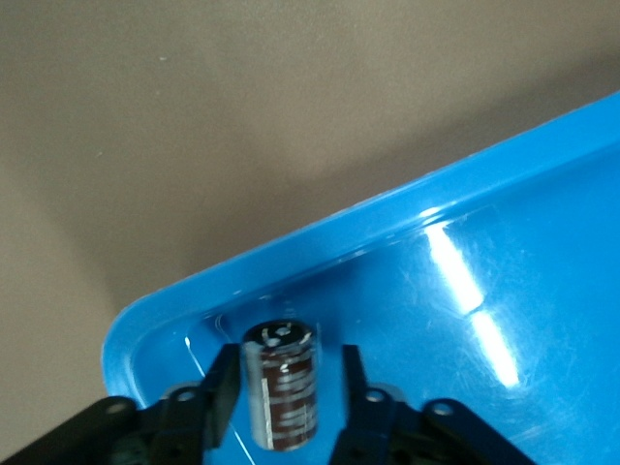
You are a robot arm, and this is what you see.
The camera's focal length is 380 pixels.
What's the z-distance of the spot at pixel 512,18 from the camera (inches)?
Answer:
5.4 inches
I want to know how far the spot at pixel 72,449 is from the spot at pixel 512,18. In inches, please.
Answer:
7.6 inches
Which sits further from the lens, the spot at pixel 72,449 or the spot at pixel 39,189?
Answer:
the spot at pixel 39,189
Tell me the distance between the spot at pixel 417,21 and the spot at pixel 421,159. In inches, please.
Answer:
2.0 inches
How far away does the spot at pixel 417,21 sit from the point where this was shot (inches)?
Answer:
5.6 inches
